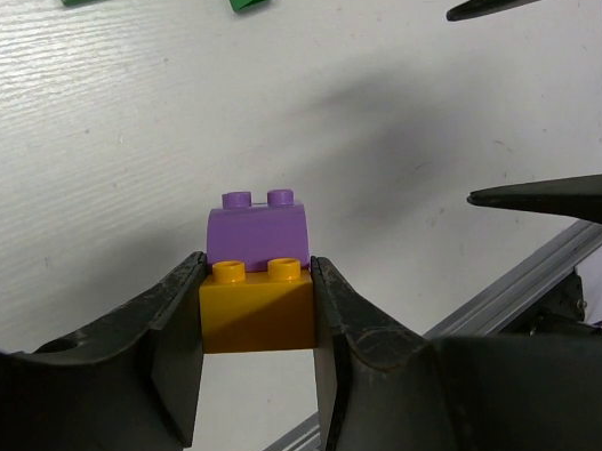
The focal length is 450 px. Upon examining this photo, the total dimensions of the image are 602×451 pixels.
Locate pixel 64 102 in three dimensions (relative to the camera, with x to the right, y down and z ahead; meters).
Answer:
(-0.132, -0.069, 0.241)

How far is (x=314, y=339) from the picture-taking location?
0.409 feet

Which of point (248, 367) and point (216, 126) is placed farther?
point (248, 367)

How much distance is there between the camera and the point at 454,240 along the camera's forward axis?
1.453ft

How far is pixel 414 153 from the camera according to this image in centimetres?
39.7

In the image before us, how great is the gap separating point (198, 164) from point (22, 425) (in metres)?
0.254

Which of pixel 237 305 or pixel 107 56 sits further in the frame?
pixel 107 56

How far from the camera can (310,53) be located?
12.80 inches

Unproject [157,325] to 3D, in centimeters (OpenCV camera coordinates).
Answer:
(-2.8, 2.0, 8.6)

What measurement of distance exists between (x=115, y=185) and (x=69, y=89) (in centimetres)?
5.9

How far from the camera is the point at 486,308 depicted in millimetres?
487

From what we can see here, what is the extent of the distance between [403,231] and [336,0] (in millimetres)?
198

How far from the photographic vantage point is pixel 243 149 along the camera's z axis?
1.004ft

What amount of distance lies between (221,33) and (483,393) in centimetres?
29.4

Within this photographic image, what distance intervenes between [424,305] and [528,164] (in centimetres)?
20.2

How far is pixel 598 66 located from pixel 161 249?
1.834 ft

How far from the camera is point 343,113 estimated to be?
0.349 meters

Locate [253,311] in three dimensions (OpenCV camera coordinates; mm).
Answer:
(-13, 23, 123)

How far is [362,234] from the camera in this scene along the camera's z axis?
0.376 m

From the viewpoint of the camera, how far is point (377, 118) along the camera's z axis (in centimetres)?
36.8

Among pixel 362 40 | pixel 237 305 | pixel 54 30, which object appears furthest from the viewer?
pixel 362 40

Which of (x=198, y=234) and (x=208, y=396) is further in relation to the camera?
(x=208, y=396)

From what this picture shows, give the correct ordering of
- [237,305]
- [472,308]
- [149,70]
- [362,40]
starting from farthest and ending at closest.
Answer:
[472,308] → [362,40] → [149,70] → [237,305]
